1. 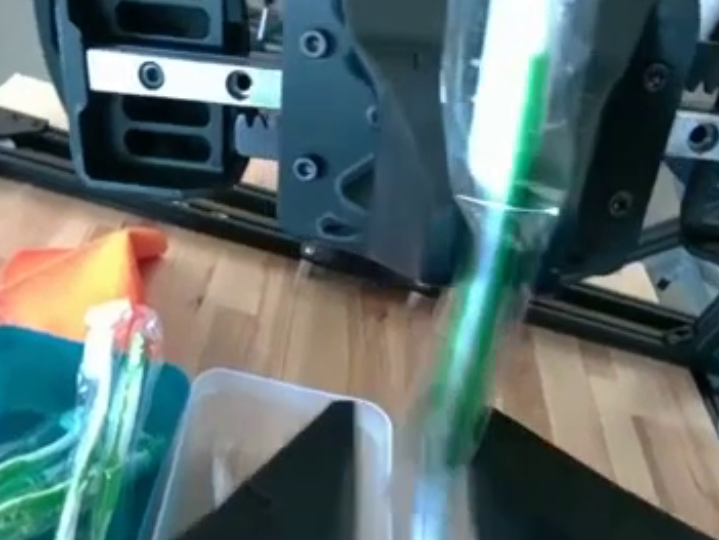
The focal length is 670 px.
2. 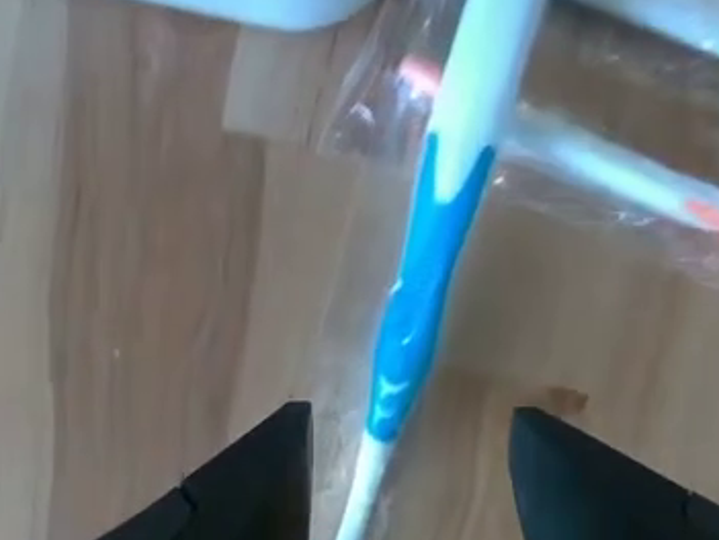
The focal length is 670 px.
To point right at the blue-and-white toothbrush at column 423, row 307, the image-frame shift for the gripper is up.
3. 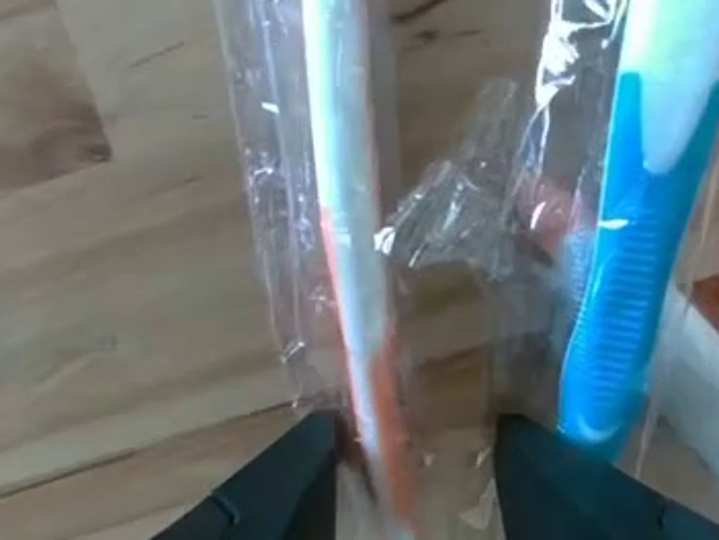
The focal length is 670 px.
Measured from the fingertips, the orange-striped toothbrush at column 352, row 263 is 1.3 inches away.
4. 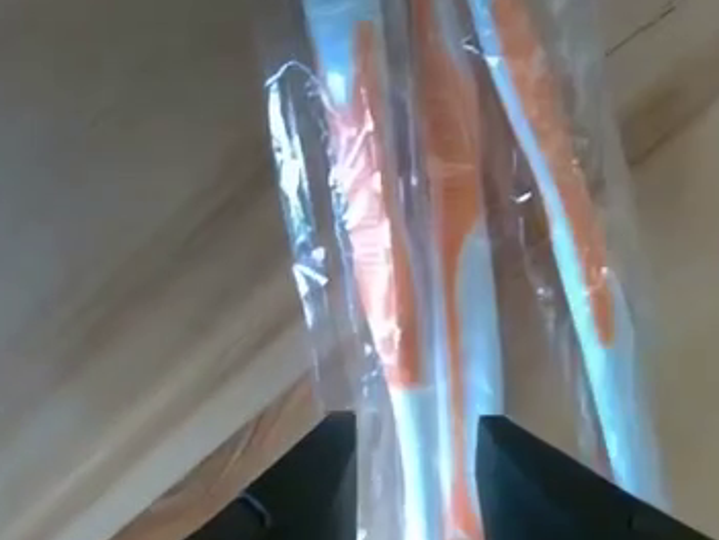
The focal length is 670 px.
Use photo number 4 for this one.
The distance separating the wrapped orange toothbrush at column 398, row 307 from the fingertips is 1.0 inches.
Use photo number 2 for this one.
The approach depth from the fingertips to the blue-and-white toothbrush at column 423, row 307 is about 1.0 inches.
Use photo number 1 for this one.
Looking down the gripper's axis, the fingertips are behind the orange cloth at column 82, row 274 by 13.3 inches.
